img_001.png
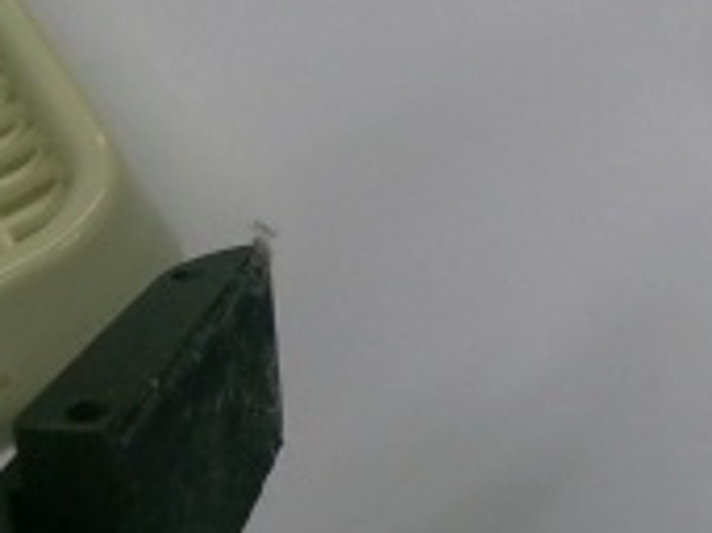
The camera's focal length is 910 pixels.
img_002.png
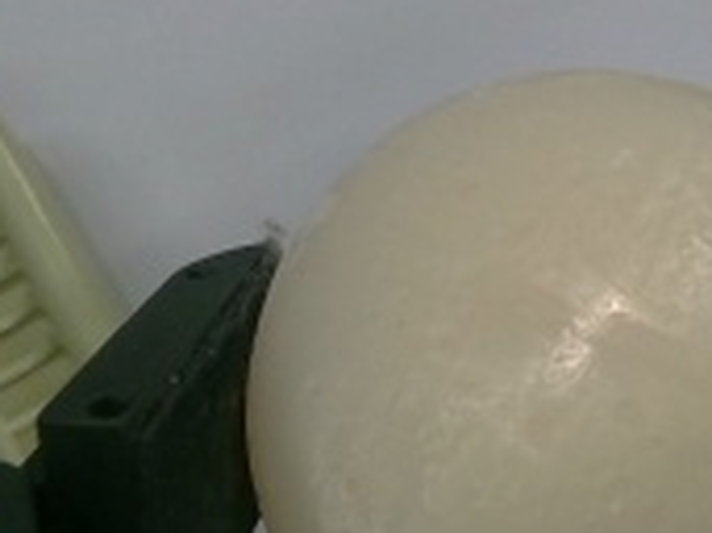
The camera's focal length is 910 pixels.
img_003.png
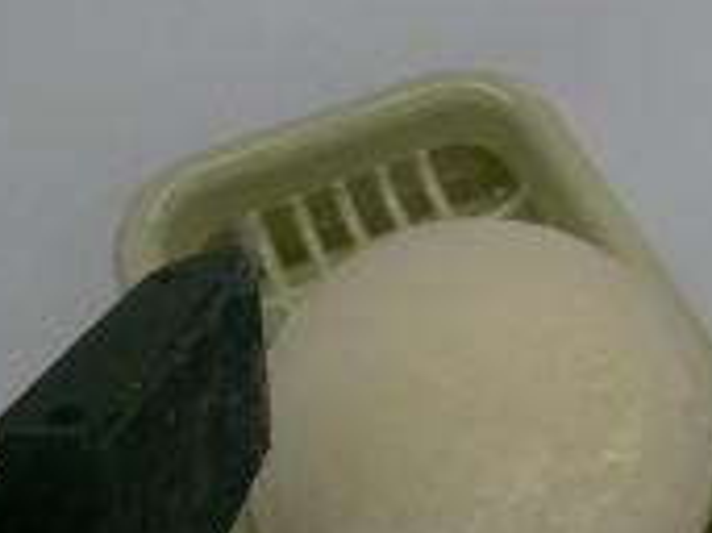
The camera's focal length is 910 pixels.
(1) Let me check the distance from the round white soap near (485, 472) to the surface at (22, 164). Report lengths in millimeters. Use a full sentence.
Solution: Measured in 3D, the distance from the round white soap near (485, 472) to the surface at (22, 164) is 143 mm.
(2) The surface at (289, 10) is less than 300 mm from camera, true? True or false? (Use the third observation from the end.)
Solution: True.
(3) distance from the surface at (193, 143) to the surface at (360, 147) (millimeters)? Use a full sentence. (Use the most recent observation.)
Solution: Taking depth into account, the surface at (193, 143) and the surface at (360, 147) are 54 mm apart.
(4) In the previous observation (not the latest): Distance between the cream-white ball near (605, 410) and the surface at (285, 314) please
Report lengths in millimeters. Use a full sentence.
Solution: The surface at (285, 314) lies at a distance from the cream-white ball near (605, 410) of about 30 mm.
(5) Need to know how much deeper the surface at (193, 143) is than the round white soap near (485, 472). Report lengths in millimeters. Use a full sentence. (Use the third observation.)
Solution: With the round white soap near (485, 472) set to zero depth, the surface at (193, 143) sits at 98 mm.
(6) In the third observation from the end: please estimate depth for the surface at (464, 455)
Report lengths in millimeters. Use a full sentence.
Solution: The range from the camera to the surface at (464, 455) is 158 mm.
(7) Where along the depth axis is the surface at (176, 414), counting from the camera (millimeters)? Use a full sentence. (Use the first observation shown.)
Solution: The depth at the surface at (176, 414) is 78 mm.
